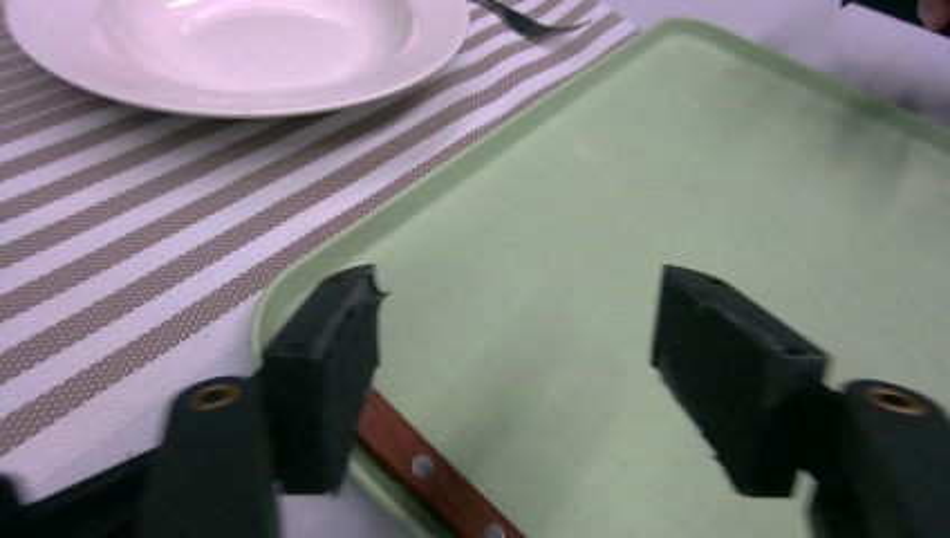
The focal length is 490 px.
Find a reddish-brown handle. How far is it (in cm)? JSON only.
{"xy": [393, 442], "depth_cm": 15.0}
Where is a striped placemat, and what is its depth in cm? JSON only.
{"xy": [162, 207], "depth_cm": 20.0}
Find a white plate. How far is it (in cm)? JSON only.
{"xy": [229, 59], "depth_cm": 25.7}
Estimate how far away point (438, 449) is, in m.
0.155
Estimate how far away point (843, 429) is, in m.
0.064
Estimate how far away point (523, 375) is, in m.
0.175
